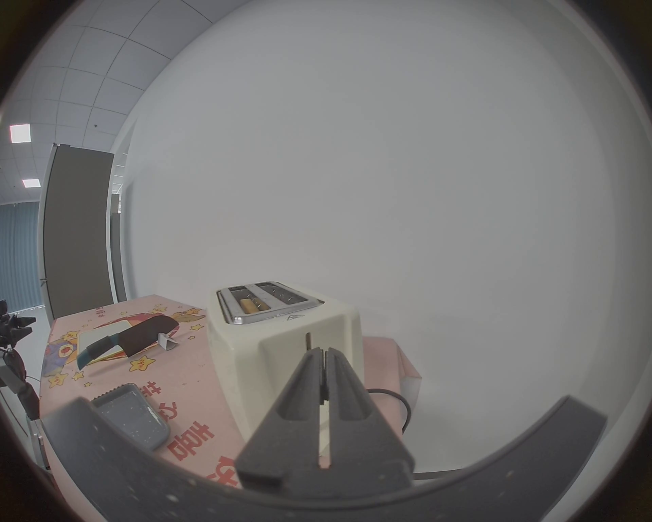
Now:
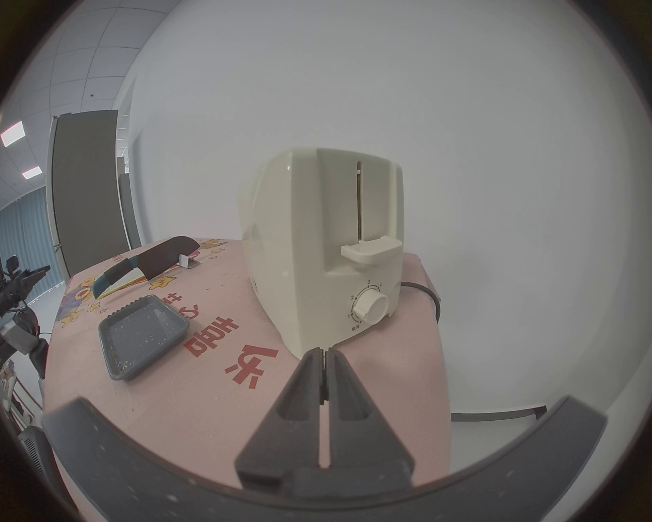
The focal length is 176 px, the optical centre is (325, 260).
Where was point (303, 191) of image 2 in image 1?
[249, 383]
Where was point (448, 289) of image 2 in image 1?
[429, 367]
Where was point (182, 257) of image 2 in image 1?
[161, 336]
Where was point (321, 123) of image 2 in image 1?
[297, 209]
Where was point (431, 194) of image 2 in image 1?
[406, 280]
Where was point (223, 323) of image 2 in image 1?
[200, 430]
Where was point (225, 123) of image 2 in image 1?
[208, 195]
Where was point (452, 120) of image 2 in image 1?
[425, 201]
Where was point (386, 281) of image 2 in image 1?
hidden
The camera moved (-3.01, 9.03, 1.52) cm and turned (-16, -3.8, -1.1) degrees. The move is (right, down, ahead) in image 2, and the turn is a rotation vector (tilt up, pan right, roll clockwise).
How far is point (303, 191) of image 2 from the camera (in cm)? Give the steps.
Match in image 1: (249, 383)
Lens distortion: too large to triangulate
Depth by eye ≈ 10.0 cm
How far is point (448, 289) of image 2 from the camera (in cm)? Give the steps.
Match in image 1: (429, 367)
Lens distortion: too large to triangulate
Depth by eye ≈ 38.4 cm
